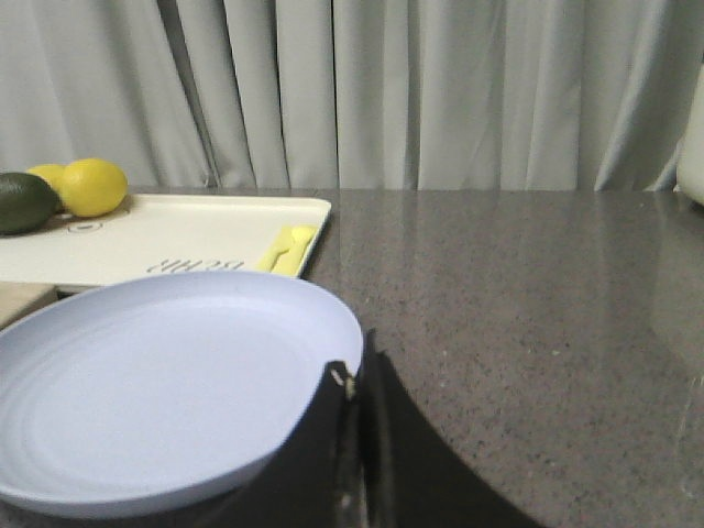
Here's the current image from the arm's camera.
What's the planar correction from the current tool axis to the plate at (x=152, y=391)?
12.1 centimetres left and 12.1 centimetres down
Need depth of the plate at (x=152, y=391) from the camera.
~32.5 centimetres
